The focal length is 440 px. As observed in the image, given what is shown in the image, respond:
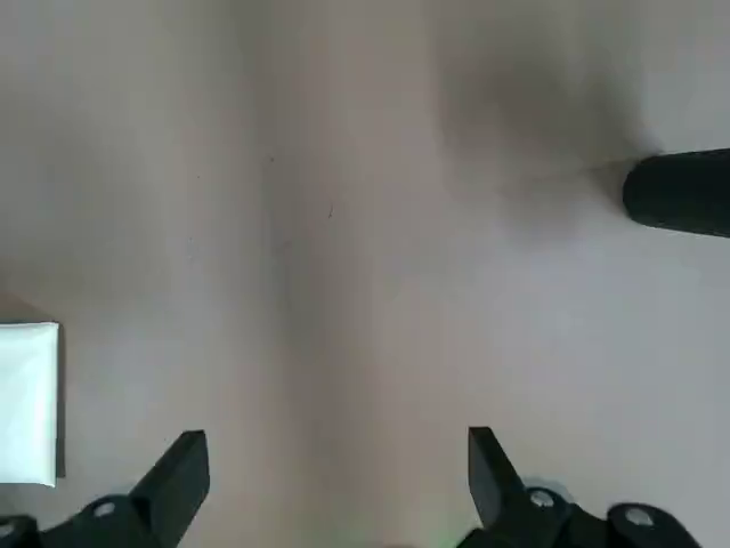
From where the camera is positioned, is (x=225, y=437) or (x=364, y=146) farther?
(x=225, y=437)

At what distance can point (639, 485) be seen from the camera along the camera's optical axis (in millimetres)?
704

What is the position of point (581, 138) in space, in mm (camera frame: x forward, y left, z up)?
(595, -291, 186)

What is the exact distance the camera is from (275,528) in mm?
691

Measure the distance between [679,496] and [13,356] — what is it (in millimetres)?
1032

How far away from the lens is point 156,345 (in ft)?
2.044

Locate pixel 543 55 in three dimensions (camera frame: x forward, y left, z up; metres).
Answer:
(0.572, -0.231, 0.288)

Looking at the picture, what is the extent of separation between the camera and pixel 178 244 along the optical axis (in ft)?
1.961

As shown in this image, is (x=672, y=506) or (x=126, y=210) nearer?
(x=126, y=210)

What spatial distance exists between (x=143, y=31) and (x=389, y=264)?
43.0cm

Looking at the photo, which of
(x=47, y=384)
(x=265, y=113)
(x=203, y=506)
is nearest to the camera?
(x=265, y=113)

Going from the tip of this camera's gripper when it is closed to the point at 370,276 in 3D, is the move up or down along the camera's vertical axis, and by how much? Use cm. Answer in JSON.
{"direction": "up", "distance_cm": 5.3}

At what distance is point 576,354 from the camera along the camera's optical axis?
65.6cm

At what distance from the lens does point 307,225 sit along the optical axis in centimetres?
60.1

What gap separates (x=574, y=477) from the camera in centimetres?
69.6

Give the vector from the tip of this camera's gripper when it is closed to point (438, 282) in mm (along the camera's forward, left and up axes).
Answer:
(470, -110, 45)

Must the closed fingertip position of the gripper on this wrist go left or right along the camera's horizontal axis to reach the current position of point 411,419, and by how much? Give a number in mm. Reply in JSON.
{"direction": "right", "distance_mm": 76}

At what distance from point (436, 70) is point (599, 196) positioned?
11.20 inches

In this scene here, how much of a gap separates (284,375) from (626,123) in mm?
589

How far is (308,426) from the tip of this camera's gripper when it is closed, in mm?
537

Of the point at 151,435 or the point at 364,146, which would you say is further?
the point at 151,435

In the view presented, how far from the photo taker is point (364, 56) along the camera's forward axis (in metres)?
0.563

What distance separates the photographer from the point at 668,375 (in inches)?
26.33

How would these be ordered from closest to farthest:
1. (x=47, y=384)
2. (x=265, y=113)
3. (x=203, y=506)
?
(x=265, y=113), (x=47, y=384), (x=203, y=506)

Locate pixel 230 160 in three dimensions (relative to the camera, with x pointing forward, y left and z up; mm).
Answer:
(580, 178, 152)

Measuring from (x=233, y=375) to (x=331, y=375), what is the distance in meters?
0.141

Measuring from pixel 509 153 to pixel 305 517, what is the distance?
62.4cm
